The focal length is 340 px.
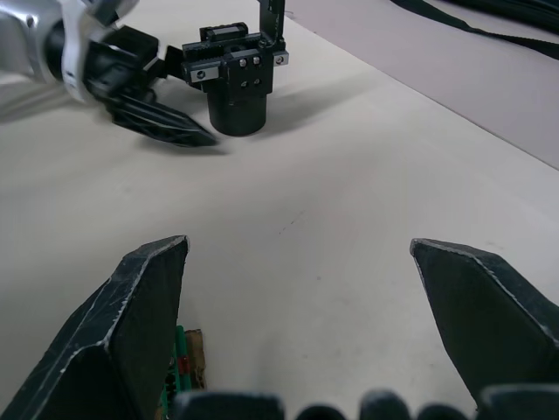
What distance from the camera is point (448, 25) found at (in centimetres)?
41.7

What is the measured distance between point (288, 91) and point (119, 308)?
0.275m

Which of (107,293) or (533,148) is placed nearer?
(107,293)

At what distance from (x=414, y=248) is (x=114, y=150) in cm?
22.6

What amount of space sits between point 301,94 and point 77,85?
0.574 feet

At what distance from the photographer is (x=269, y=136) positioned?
10.45 inches

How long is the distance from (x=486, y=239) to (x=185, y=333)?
0.183 meters

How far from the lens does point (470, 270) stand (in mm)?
76

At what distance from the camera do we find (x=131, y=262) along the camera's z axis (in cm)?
7.3

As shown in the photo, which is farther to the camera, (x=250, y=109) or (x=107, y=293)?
(x=250, y=109)

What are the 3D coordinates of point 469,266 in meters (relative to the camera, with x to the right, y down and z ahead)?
(0.042, 0.014, 0.076)

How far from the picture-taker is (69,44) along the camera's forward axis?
8.83 inches

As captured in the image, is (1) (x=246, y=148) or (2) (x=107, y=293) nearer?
(2) (x=107, y=293)

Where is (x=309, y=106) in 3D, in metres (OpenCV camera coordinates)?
(0.025, -0.085, 0.294)

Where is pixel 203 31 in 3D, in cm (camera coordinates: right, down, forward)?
(-5.4, -12.3, 24.2)

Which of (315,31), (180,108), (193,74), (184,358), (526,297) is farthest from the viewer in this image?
(315,31)

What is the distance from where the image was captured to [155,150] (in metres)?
0.253

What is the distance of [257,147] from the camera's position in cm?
25.8

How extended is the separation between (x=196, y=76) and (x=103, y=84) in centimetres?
6.5

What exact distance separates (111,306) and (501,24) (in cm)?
51.8

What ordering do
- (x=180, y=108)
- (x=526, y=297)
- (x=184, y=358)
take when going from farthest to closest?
(x=180, y=108)
(x=184, y=358)
(x=526, y=297)

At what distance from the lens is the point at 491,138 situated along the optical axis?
0.277m

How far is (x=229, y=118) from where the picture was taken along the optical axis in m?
0.254
